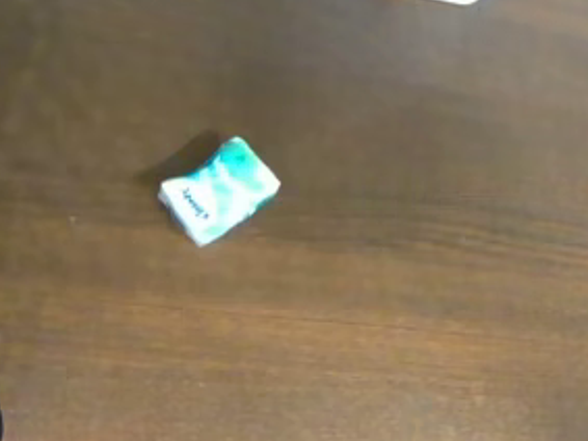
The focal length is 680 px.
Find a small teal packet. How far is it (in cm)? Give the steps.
Pixel: (219, 194)
Opposite edges: (177, 220), (260, 162)
Span in the image = sqrt((260 - 177)^2 + (220 - 162)^2) = 101 px
True span ≈ 7.4 cm
Distance from the camera = focal length * true span / span in the image = 680 * 7.4 / 101 = 49.8 cm
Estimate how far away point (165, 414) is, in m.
0.432
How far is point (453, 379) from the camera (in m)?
0.494
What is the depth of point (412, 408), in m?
0.476
